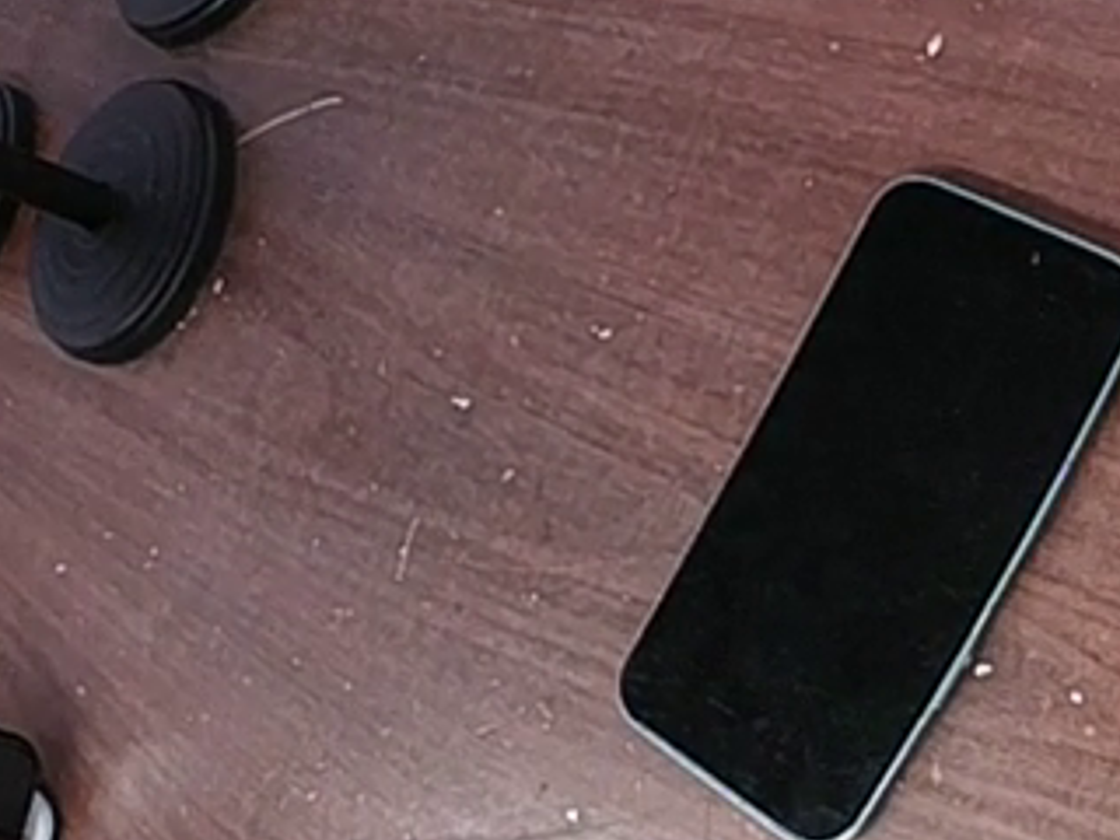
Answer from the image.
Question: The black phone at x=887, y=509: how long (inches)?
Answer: 5.8 inches

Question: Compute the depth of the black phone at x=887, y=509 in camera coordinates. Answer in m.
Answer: 0.256 meters

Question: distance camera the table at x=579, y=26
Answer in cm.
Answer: 34.5 centimeters

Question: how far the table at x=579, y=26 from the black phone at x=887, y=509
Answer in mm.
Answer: 174 millimeters

